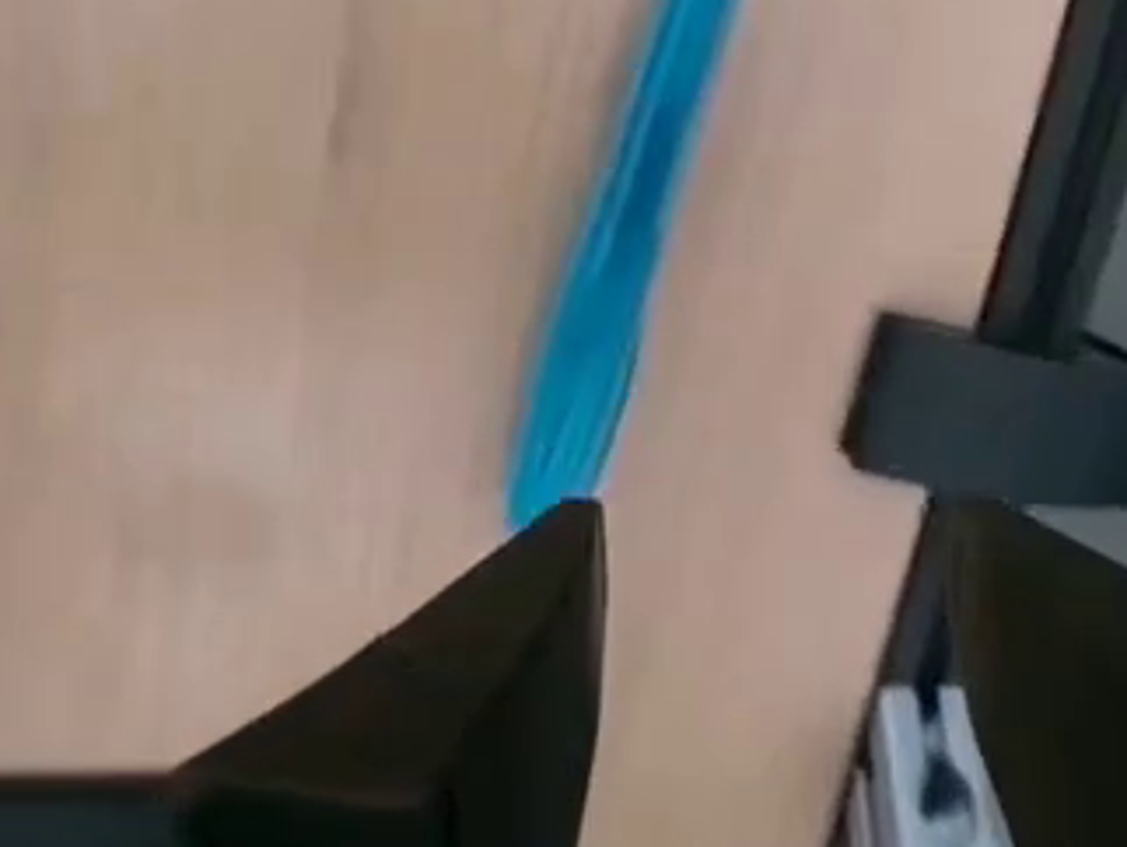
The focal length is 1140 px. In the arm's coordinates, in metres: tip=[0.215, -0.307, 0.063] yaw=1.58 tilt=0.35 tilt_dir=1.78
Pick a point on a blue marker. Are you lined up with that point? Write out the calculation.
Blue marker: at (589, 351)
Going straight down, the gripper lands at: (606, 379)
Gap right in the picture ≈ -0.002 m
Gap up in the picture ≈ 0.004 m
Picture right, in the arm's axes = (cos(yaw), sin(yaw)) = (cos(1.58), sin(1.58)) = (-0.009, 1.000)
Picture up, in the arm's axes = (-sin(yaw), cos(yaw)) = (-1.000, -0.009)
Move = gap right · picture right + gap up · picture up = -0.002 · (-0.009, 1.000) + 0.004 · (-1.000, -0.009) = (-0.004, -0.002) m
Goal = tip + move = (0.215, -0.307) + (-0.004, -0.002) = (0.211, -0.309) m
Length of the move = √((-0.004)² + (-0.002)²) = 0.004 m
Lined up (within 0.02 m)? 0.004 < 0.02, so yes
